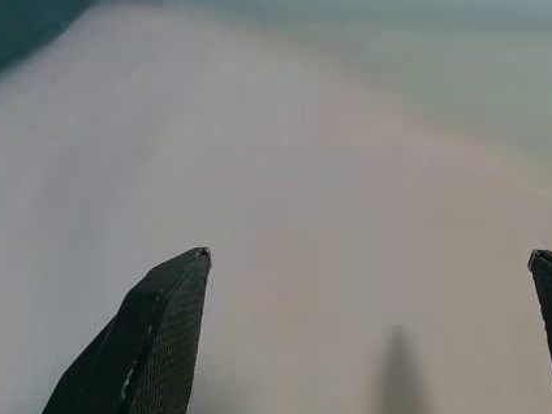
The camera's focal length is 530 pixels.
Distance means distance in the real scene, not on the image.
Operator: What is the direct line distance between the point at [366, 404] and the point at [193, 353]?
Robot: 0.095 m
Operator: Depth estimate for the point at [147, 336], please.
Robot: 0.079 m
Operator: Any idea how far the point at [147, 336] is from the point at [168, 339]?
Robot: 0.006 m
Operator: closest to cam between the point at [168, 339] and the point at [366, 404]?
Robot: the point at [168, 339]
